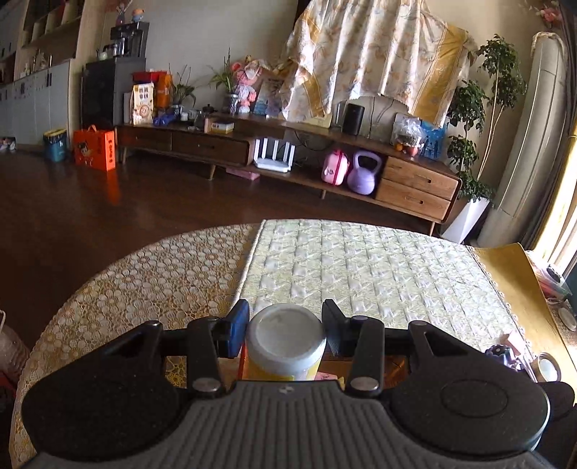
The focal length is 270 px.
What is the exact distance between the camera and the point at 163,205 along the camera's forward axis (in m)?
1.46

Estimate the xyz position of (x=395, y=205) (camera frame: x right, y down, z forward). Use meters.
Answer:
(0.689, -0.223, 1.594)

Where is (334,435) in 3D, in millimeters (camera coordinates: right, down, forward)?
(10, 38, 42)

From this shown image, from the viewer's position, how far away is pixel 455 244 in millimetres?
586

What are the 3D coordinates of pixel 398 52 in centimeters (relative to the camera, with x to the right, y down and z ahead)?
(71.5, -118.9, 129.4)

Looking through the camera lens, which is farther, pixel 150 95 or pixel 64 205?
pixel 150 95

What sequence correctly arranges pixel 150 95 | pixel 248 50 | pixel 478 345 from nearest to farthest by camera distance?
1. pixel 478 345
2. pixel 248 50
3. pixel 150 95

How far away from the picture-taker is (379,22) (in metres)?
1.22

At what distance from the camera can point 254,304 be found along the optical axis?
0.34m

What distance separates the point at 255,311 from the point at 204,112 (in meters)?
1.69

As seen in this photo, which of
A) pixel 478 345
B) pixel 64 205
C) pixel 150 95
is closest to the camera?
pixel 478 345

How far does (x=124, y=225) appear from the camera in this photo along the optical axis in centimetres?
123.9

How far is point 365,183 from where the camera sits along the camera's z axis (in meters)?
1.57

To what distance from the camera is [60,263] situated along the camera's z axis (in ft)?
3.02

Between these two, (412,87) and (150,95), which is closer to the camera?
(412,87)

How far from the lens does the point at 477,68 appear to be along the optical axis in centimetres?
116.4

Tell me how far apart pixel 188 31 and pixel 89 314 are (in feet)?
7.17

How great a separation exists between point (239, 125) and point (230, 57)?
562 mm

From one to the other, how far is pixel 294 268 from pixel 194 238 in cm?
17.4

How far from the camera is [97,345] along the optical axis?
0.766 feet

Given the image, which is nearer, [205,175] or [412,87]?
[412,87]

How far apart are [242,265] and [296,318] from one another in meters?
0.28

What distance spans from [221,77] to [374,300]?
1810 millimetres
